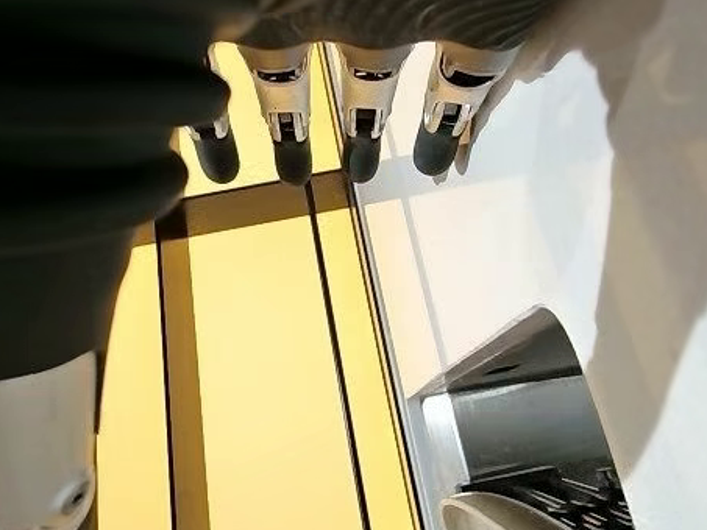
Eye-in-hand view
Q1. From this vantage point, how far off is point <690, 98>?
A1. ~7.5 cm

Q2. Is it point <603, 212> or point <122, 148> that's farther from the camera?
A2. point <603, 212>

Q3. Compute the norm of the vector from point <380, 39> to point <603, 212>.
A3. ~5.0 cm

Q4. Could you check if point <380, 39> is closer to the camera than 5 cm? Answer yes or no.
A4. no

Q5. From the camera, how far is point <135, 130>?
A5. ~5.3 cm

